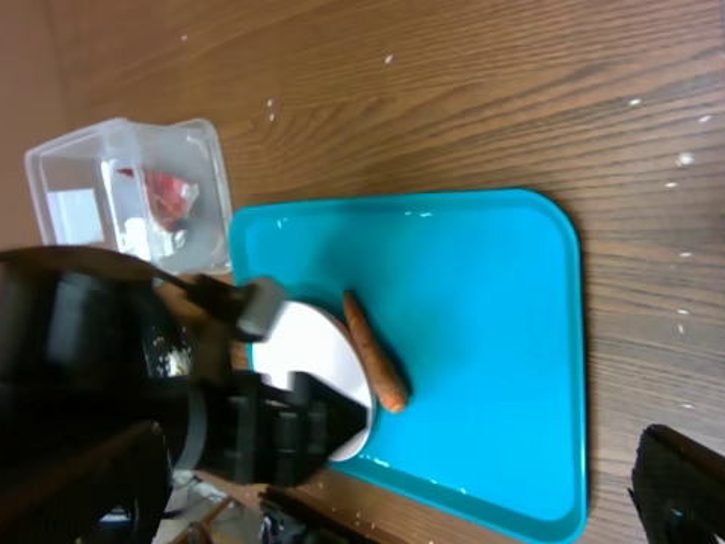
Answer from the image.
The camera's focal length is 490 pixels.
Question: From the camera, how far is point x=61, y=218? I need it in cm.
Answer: 75.9 cm

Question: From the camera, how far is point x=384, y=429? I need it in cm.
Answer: 51.6 cm

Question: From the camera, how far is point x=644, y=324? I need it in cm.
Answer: 32.6 cm

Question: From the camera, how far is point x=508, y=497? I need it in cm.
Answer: 43.1 cm

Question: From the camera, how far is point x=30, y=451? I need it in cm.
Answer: 22.9 cm

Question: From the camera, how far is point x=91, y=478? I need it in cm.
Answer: 7.5 cm

